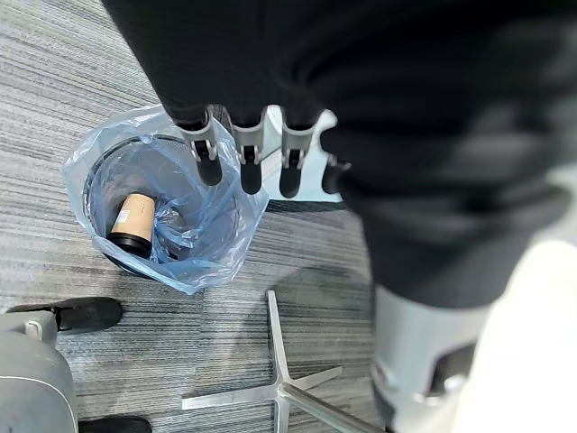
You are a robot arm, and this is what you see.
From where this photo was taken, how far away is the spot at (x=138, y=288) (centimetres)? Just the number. 58.8
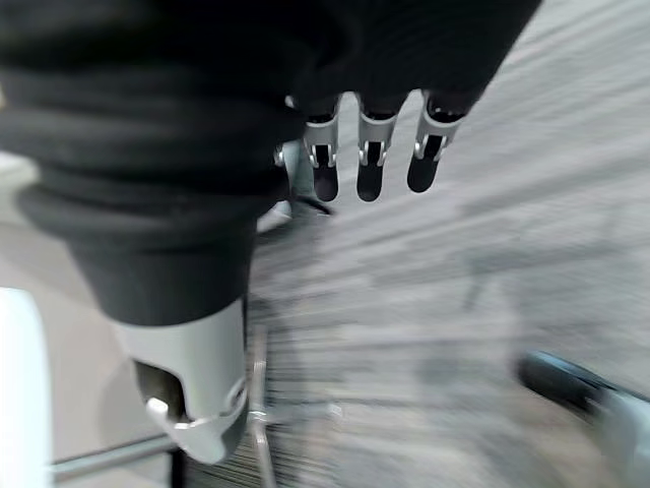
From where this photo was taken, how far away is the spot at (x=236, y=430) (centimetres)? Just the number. 7.8
